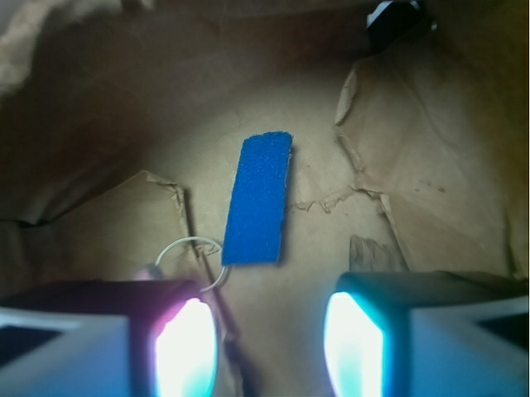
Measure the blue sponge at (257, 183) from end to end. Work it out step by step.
True span ≈ 6.9 cm
Edge pixels: (250, 263), (263, 134)
Span in pixels = √((263 - 250)² + (263 - 134)²) = 130 px
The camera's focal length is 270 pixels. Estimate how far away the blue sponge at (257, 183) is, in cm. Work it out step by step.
Distance = focal length × true span / span in pixels = 270 × 6.9 / 130 = 14.3 cm
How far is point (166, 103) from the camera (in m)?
0.155
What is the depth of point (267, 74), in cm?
16.1
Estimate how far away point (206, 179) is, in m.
0.166
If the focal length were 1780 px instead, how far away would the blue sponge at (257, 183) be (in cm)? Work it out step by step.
Distance = focal length × true span / span in pixels = 1780 × 6.9 / 130 = 94.5 cm
